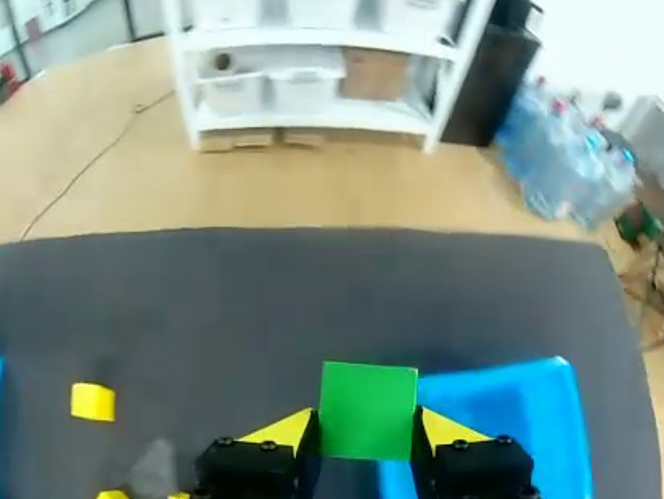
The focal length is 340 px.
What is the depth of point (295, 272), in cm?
33.3
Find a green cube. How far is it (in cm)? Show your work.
Pixel: (370, 411)
Edges: (319, 408), (412, 415)
Span in the image = √((412 − 319)² + (415 − 408)²) = 93 px
Actual span ≈ 3.5 cm
Depth = focal length × actual span / span in the image = 340 × 3.5 / 93 = 12.8 cm
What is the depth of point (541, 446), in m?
0.27
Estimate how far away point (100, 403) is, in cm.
21.8
